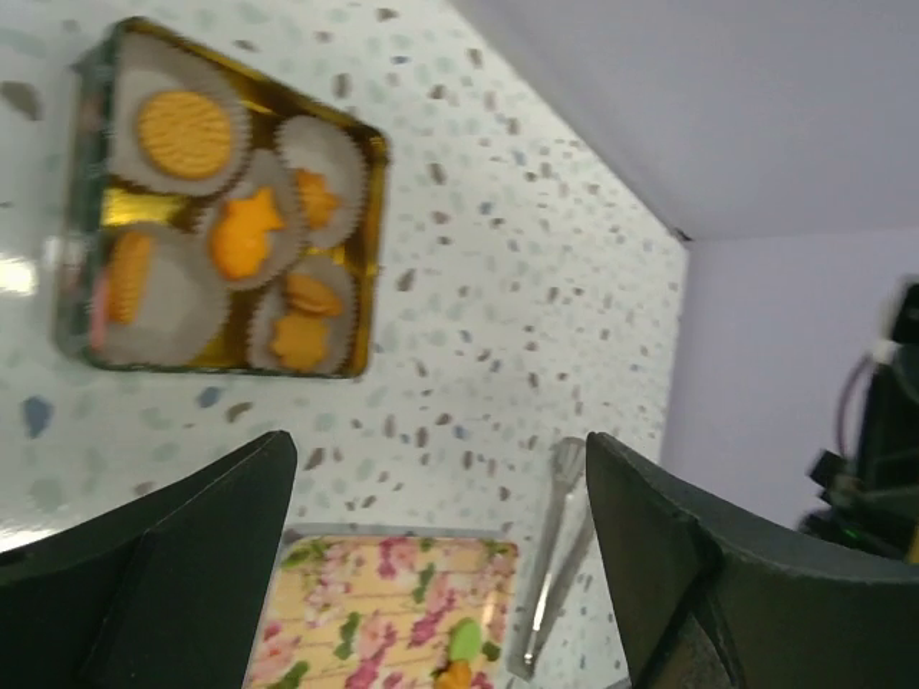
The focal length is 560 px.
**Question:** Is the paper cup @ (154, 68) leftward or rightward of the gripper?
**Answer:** left

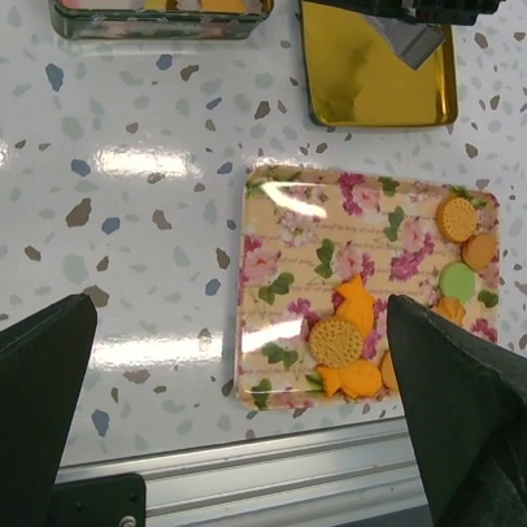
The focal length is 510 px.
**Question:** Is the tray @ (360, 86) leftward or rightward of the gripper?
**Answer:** right

